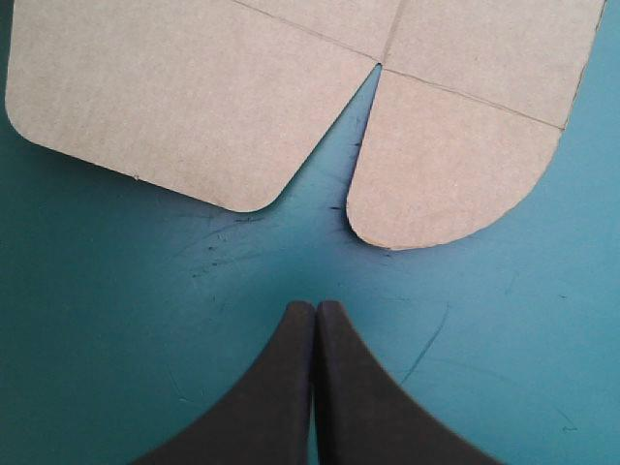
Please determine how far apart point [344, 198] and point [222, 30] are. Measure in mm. 103 millimeters
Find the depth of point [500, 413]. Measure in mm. 241 millimeters
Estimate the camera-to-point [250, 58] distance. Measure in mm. 239 millimeters
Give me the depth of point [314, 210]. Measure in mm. 243 millimeters
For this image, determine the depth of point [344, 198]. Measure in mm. 244 millimeters
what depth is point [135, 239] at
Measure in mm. 238 millimeters
